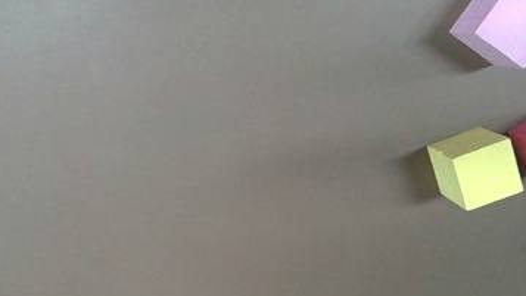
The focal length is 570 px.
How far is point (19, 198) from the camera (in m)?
0.655
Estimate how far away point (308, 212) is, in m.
0.652
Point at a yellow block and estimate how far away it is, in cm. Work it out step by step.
Pixel: (475, 167)
Opposite edges: (438, 181), (513, 155)
Span in pixels = sqrt((513 - 438)^2 + (181 - 155)^2) = 79 px
Physical span: about 7.8 cm
Depth = focal length * physical span / span in pixels = 570 * 7.8 / 79 = 56.3 cm
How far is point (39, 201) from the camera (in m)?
0.656
